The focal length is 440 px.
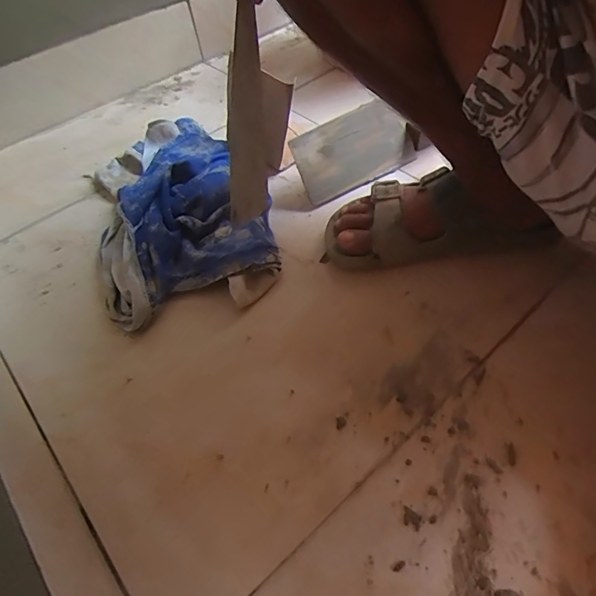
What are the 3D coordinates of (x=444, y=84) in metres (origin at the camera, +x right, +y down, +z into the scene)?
(0.117, -0.171, 0.354)

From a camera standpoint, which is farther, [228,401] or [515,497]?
[228,401]

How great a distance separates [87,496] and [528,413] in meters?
0.37

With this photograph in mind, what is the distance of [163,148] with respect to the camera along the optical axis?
1.869 feet

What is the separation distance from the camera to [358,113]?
1.772 ft

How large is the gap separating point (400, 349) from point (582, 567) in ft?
0.67

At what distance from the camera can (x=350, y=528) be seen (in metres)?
0.33

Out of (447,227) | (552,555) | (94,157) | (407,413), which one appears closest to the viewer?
(552,555)

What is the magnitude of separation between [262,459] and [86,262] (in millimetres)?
309

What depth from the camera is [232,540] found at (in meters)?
0.33

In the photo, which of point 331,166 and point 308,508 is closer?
point 308,508

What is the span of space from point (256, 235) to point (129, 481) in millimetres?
261

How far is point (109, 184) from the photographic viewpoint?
0.57 metres

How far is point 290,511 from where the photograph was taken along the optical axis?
34.3 cm

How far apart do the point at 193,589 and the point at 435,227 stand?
0.38 metres

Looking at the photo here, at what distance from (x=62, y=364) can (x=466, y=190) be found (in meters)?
0.44

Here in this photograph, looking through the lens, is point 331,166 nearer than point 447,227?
No

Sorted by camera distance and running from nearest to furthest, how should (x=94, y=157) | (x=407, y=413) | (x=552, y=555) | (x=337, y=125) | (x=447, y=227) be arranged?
1. (x=552, y=555)
2. (x=407, y=413)
3. (x=447, y=227)
4. (x=337, y=125)
5. (x=94, y=157)

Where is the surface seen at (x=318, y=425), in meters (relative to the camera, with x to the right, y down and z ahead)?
(0.017, 0.109, 0.380)

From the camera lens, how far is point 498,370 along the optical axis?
399 millimetres

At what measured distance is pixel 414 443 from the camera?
366 mm

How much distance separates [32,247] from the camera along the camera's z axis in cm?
52.6

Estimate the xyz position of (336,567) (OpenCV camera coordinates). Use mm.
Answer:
(28, 193, 319)
